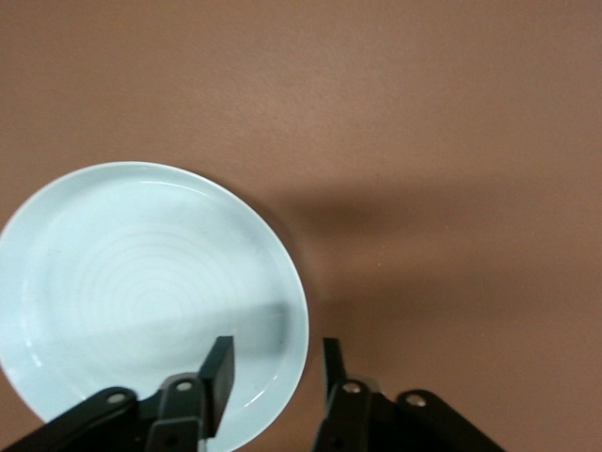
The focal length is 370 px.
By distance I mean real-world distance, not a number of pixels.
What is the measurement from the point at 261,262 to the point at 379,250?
0.07 m

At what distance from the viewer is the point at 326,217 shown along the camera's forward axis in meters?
0.21

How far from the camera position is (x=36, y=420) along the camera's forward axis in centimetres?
24.2

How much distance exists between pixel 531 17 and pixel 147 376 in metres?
0.30

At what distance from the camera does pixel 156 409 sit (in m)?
0.11

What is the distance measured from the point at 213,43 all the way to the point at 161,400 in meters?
0.17

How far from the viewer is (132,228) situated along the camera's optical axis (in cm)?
21.3

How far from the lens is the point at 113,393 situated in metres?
0.11

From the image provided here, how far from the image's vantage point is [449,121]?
0.20 m

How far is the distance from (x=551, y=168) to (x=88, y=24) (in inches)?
10.35

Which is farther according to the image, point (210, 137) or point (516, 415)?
point (516, 415)

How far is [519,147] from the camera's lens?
195 mm

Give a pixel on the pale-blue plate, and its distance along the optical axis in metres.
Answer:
(141,282), 0.219 metres

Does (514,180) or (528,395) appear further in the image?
(528,395)

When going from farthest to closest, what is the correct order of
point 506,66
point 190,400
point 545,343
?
point 545,343 > point 506,66 > point 190,400

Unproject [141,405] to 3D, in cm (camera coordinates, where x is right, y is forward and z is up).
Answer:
(-5.2, 11.5, -5.7)

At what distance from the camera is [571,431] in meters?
0.22

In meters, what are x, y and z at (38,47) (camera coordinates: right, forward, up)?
(-0.146, 0.199, 0.099)
